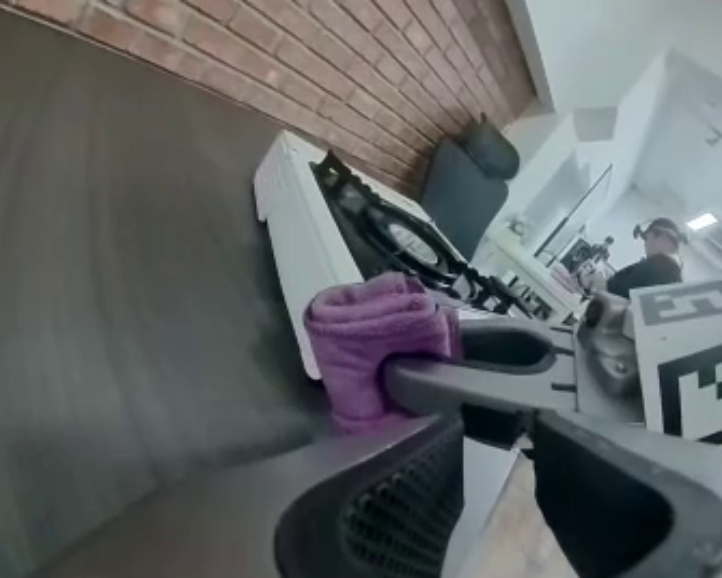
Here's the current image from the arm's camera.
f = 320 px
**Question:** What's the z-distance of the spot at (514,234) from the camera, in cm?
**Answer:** 153.5 centimeters.

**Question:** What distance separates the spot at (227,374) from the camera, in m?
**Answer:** 0.225 meters.

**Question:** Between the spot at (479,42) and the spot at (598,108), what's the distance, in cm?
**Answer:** 70.3 centimeters.

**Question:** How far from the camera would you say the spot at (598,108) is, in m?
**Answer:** 1.051 meters.

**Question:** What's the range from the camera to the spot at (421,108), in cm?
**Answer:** 97.1 centimeters.

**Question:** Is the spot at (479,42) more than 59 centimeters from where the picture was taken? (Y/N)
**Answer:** Y.

